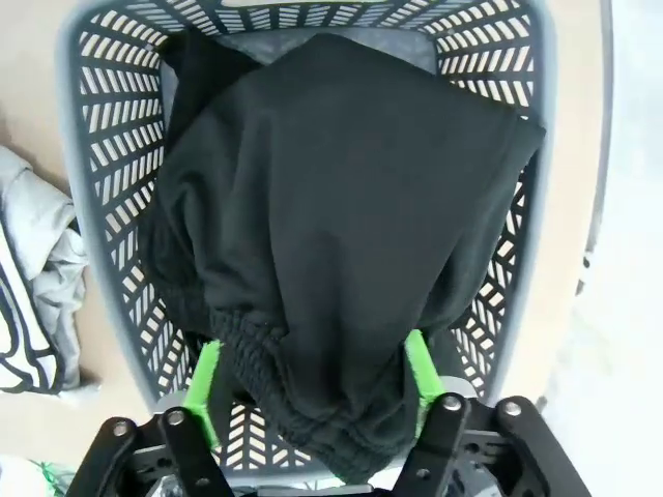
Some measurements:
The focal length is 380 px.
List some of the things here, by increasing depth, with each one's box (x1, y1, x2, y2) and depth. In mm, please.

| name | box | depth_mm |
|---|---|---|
| black cloth garment | [139, 35, 543, 483] | 127 |
| gray plastic laundry basket | [57, 0, 552, 485] | 155 |
| gray cloth garment | [161, 27, 437, 126] | 238 |
| gray cloth garment | [0, 147, 88, 390] | 240 |

